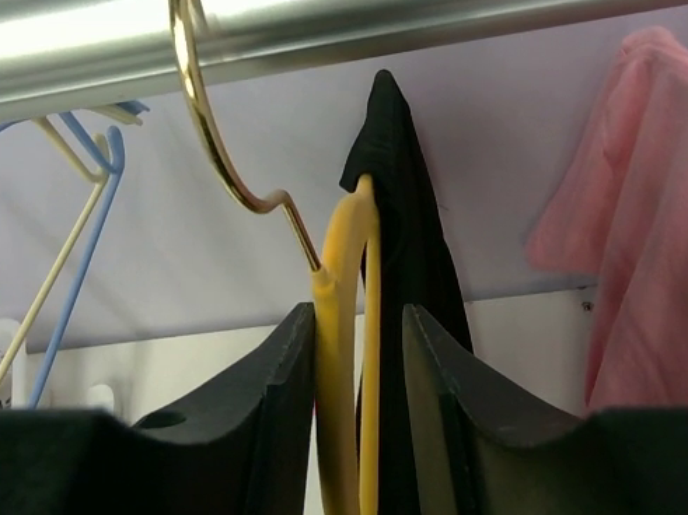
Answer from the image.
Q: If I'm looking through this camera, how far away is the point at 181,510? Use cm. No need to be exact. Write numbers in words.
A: five centimetres
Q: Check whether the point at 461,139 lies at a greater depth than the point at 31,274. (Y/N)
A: N
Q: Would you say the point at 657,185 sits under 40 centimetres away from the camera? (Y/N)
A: Y
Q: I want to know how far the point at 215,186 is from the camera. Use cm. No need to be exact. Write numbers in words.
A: forty-six centimetres
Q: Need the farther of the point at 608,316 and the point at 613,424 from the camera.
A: the point at 608,316
